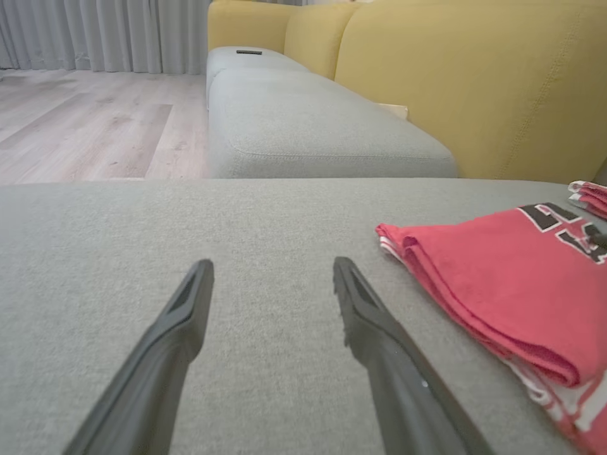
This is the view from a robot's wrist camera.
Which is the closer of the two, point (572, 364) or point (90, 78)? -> point (572, 364)
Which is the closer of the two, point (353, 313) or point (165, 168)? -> point (353, 313)
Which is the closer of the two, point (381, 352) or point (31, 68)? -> point (381, 352)
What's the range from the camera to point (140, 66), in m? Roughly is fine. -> 3.1
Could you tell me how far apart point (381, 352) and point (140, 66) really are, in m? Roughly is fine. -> 3.9
